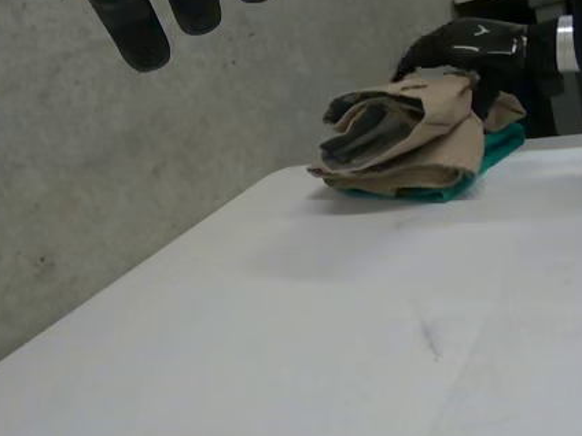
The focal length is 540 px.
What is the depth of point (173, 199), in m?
0.831
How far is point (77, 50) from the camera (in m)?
0.718
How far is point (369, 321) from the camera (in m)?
0.459
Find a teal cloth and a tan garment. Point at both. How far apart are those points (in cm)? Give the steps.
Teal cloth: pixel (503, 143), depth ≈ 70.9 cm
Tan garment: pixel (408, 133), depth ≈ 61.6 cm
Difference across the image ≈ 13.4 cm
Depth difference = 70.9 - 61.6 = 9.3 cm
Total distance = sqrt(difference across the image^2 + depth difference^2) = sqrt(13.4^2 + 9.3^2) = 16.3 cm
